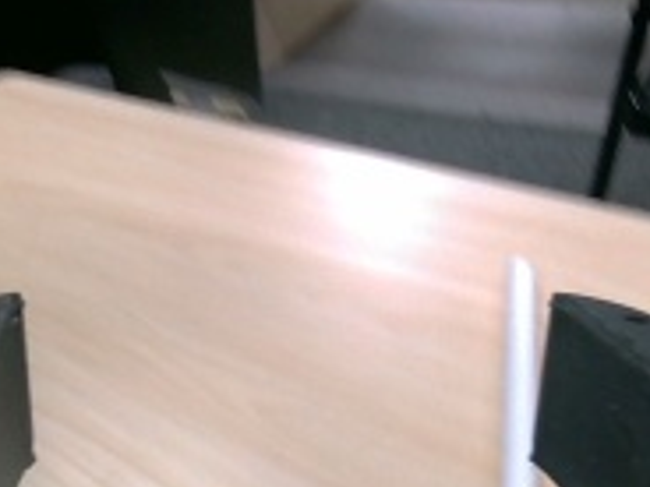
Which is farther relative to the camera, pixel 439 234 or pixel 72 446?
pixel 439 234

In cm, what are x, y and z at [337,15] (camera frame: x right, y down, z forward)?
(2.5, -63.9, 223.3)

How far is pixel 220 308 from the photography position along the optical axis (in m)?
0.37

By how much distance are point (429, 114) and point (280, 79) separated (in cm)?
43.5

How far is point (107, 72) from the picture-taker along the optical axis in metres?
1.83

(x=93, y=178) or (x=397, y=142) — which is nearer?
(x=93, y=178)

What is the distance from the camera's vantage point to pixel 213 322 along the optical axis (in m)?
0.36

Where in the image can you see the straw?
[517,471]

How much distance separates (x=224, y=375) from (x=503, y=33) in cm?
182.3

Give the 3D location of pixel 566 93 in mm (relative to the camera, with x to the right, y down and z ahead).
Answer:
(506, -316, 1745)

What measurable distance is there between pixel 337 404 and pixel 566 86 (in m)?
1.58

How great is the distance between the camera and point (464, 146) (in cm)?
164.6

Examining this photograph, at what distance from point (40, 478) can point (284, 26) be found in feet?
6.17

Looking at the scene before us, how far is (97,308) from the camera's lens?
0.38 meters

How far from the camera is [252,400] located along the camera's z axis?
0.32m

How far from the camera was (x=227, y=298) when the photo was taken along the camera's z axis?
372mm

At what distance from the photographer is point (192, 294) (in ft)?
1.24

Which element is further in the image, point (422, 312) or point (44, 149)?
point (44, 149)
